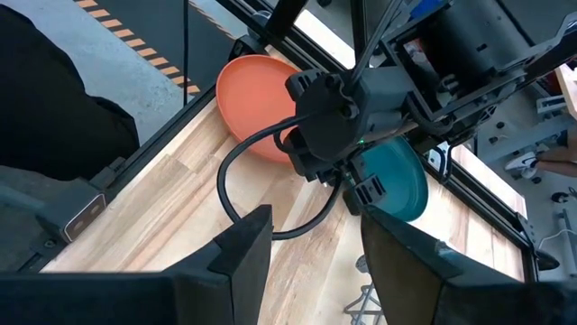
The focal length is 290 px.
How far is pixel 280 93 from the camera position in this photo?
48.8 cm

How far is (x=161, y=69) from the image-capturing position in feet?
4.36

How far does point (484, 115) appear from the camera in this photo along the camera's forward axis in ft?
1.48

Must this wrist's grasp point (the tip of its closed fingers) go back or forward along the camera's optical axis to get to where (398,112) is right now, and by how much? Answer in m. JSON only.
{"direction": "forward", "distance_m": 0.105}

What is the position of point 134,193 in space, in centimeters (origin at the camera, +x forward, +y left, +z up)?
(32.5, 17.4, -3.2)

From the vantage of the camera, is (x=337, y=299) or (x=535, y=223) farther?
(x=535, y=223)

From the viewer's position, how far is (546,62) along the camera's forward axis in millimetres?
376

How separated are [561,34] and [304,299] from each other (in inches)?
13.65

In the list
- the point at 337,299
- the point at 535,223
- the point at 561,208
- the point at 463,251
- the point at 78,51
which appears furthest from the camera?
the point at 561,208

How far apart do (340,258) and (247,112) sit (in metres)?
0.25

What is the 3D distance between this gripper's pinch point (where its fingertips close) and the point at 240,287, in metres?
0.05

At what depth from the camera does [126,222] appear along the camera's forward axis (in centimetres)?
30.9

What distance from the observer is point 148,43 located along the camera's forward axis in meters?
1.35

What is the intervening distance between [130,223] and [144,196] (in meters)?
0.03

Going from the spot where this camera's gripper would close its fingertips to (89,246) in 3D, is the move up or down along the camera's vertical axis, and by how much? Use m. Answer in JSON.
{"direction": "down", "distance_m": 0.062}

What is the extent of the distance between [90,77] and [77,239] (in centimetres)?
112.1

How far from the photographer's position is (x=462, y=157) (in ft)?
2.29

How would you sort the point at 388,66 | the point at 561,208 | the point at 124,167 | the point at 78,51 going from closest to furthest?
the point at 388,66, the point at 124,167, the point at 78,51, the point at 561,208

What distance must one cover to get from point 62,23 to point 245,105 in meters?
1.25

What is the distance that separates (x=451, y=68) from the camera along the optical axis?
0.688 ft

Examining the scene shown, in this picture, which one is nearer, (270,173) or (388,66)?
(388,66)

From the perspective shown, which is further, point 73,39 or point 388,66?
point 73,39

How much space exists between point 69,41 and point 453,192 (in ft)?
4.81

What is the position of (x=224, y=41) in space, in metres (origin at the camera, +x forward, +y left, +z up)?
(1.588, 0.361, 0.675)

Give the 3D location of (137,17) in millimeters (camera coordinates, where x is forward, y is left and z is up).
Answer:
(1380, 729, 702)

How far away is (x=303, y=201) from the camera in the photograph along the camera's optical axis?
42.9 cm

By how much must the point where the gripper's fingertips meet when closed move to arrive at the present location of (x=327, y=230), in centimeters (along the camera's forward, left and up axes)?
(31.8, -4.5, -7.8)
